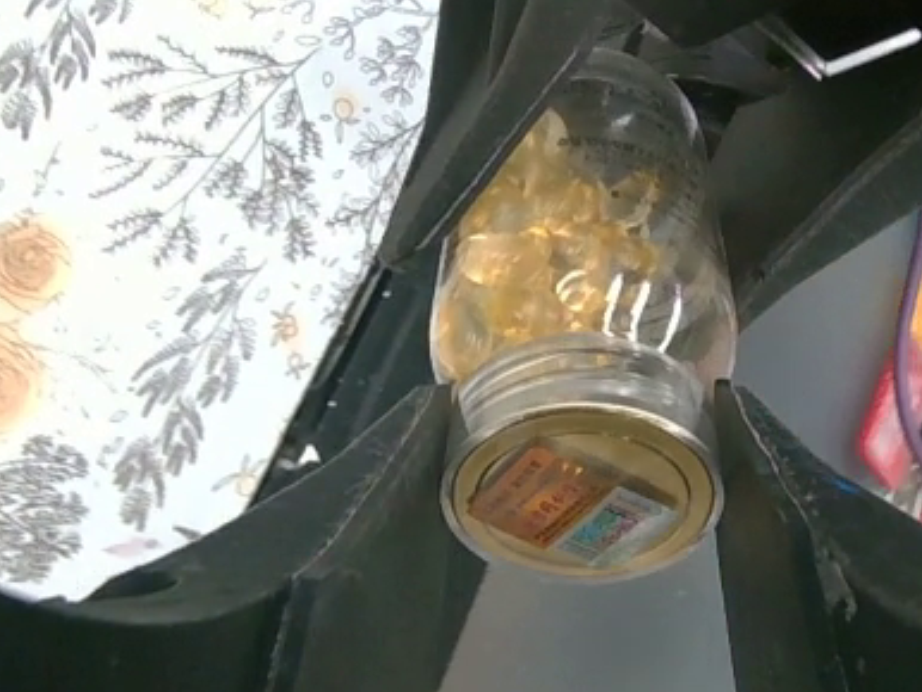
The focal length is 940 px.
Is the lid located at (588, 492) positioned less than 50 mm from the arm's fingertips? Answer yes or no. yes
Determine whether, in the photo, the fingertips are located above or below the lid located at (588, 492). above
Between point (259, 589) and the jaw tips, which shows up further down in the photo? point (259, 589)
